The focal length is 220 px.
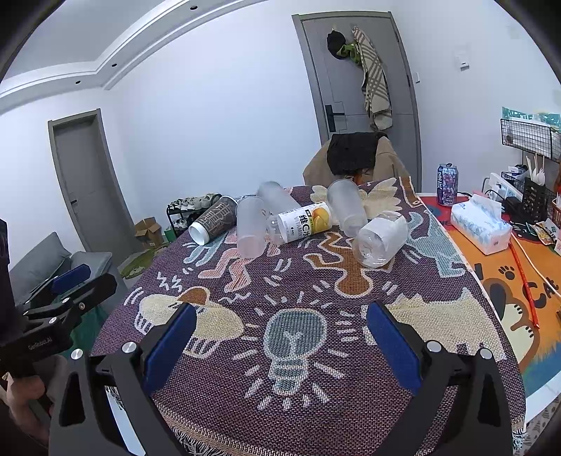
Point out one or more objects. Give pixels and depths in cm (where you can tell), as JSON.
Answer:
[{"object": "brown paper cup", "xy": [213, 219], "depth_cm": 52.3}, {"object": "wire rack", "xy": [529, 135]}, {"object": "clear white-banded bottle", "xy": [380, 238]}, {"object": "tissue box", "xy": [481, 223]}, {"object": "drink can", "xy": [447, 184], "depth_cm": 43.3}, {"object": "yellow-labelled bottle", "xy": [300, 223], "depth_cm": 42.7}]

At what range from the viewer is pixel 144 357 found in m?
0.061

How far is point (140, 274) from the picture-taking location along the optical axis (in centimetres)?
202.3

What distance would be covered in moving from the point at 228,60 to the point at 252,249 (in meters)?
1.949

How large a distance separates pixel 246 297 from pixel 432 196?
0.612 metres

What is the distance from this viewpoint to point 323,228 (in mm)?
448

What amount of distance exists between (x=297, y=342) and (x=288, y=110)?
5.964ft

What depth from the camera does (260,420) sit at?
0.159m

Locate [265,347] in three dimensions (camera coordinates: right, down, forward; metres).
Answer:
(-0.019, 0.133, 0.244)

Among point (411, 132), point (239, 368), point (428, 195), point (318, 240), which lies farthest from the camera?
point (411, 132)

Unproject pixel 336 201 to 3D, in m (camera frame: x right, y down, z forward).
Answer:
(0.125, -0.087, 0.465)

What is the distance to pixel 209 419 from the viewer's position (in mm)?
160

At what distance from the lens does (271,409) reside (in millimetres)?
170

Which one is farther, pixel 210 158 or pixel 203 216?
pixel 210 158

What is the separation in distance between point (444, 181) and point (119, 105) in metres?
3.074

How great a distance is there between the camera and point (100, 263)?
1.184 meters

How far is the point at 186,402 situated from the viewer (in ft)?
0.585
